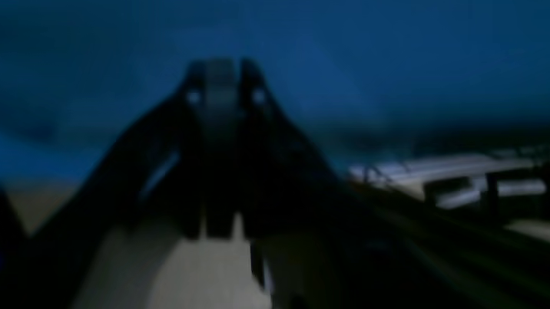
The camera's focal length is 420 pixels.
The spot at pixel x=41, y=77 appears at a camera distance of 7 in.
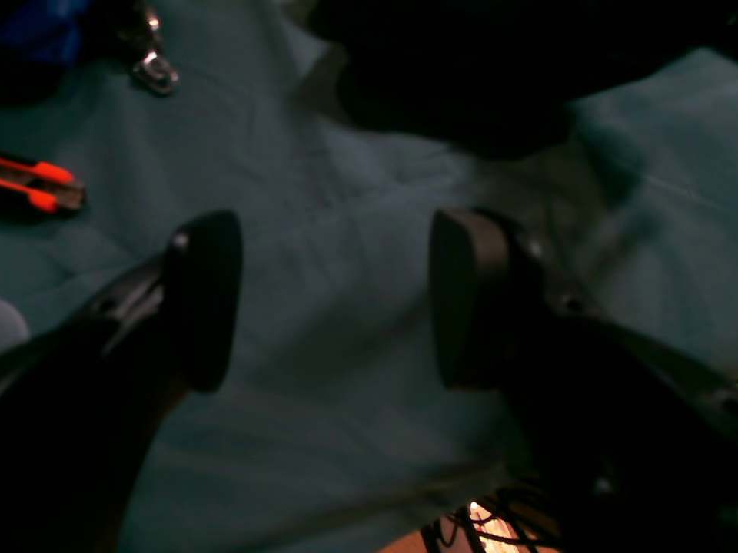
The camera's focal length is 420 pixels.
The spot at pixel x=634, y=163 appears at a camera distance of 11 in.
